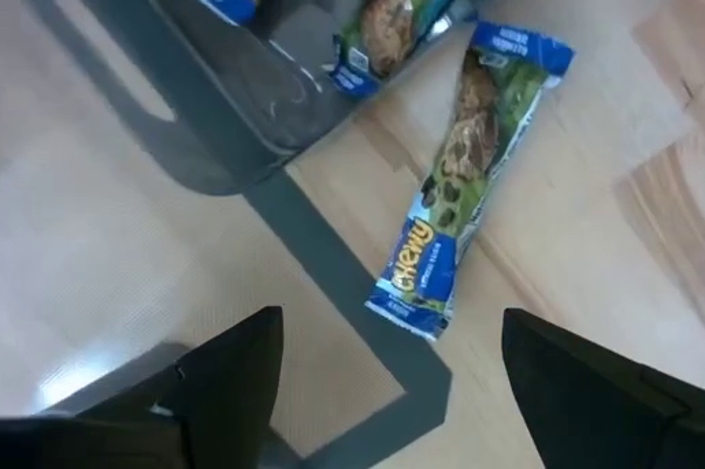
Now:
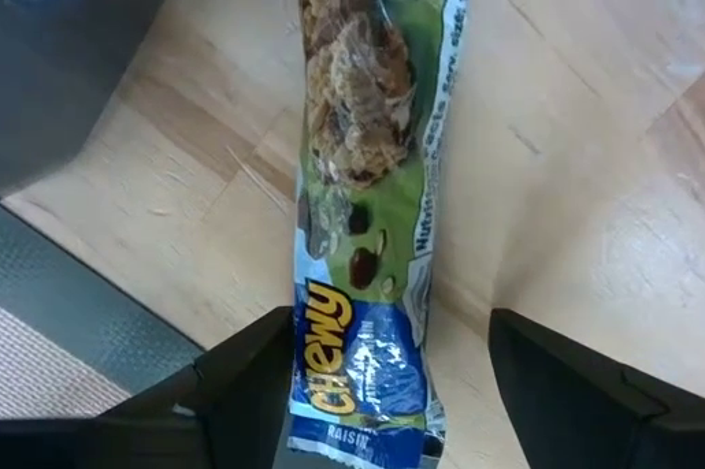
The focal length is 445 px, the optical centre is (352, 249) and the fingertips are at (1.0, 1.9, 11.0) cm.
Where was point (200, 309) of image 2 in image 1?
[351, 221]
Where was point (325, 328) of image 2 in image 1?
[415, 242]
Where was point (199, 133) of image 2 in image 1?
[388, 148]
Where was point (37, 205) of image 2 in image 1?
[297, 168]
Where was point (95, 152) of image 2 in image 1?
[334, 145]
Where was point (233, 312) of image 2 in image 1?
[366, 226]
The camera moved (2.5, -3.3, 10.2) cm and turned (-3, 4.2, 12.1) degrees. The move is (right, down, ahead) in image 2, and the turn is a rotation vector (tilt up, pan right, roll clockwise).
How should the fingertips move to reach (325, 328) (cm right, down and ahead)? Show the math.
In image 1: (415, 242)
Lens distortion: small
Without the rotation = (415, 242) rotated by (3, -4.2, -12.1) degrees = (377, 209)
Disparity in y = 209 - 328 = -119 px
Pixels from centre = 209 - 249 = -40 px
Depth = (focal length * move down - pixels from centre * move ahead) / disparity = (445 * (-3.3) - (-40) * 10.2) / (-119) = (-1468.5 - (-408)) / (-119) = -1060.5 / (-119) = 8.9 cm
Right of the camera = (x - centre x) * depth / focal length = (325 - 352) * 8.9 / 445 = -0.5 cm
Down from the camera = (y - centre y) * depth / focal length = (328 - 249) * 8.9 / 445 = 1.6 cm
From the fingertips = (right, down, depth) - fingertips = (-0.5, 1.6, 8.9) - (1.0, 1.9, 11.0) = (-1.5, -0.3, -2.1) cm
Would the fingertips close on that exact spot? yes
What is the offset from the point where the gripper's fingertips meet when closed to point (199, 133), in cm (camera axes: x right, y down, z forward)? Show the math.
In image 1: (388, 148)
Lens distortion: small
Without the rotation = (388, 148) rotated by (3, -4.2, -12.1) degrees = (331, 122)
Disparity in x = 331 - 199 = 132 px
Pixels from centre = 331 - 352 = -21 px
Depth = (focal length * move right - pixels from centre * move ahead) / disparity = (445 * 2.5 - (-21) * 10.2) / 132 = (1112.5 - (-214.2)) / 132 = 1326.7 / 132 = 10.1 cm
Right of the camera = (x - centre x) * depth / focal length = (199 - 352) * 10.1 / 445 = -3.5 cm
Down from the camera = (y - centre y) * depth / focal length = (133 - 249) * 10.1 / 445 = -2.6 cm
From the fingertips = (right, down, depth) - fingertips = (-3.5, -2.6, 10.1) - (1.0, 1.9, 11.0) = (-4.5, -4.5, -0.9) cm
Would the fingertips close on that exact spot? no
